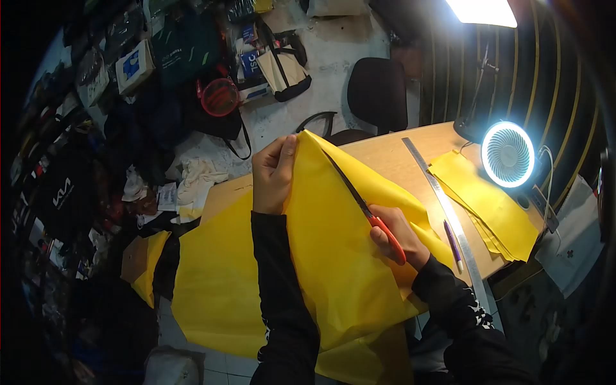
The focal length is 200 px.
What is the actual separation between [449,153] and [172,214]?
1.788 metres

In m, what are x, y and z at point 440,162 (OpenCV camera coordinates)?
(0.395, -0.107, 0.508)

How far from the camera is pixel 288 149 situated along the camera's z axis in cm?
25.0

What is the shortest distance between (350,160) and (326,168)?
0.162 ft

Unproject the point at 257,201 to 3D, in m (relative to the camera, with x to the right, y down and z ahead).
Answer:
(-0.076, 0.005, 0.269)

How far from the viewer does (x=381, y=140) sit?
66.4 centimetres

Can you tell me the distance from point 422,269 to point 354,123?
1.260 metres

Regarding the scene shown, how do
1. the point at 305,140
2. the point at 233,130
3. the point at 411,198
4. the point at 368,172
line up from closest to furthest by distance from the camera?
the point at 305,140, the point at 368,172, the point at 411,198, the point at 233,130

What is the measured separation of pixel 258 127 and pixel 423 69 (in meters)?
1.202

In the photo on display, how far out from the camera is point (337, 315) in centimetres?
30.1

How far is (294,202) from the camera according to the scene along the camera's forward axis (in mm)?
281

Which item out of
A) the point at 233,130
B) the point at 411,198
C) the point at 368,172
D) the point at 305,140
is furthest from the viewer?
the point at 233,130

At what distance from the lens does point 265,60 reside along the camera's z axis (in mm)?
782

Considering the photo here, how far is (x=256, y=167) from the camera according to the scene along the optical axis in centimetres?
25.9

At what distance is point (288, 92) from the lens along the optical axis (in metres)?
0.947

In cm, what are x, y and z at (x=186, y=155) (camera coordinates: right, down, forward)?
(-97.6, -32.7, 128.3)

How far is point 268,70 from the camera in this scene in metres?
0.820

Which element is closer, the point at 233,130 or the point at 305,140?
the point at 305,140

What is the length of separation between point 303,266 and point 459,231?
14.77 inches

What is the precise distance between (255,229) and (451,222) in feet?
1.444

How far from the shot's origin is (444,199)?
43.8cm
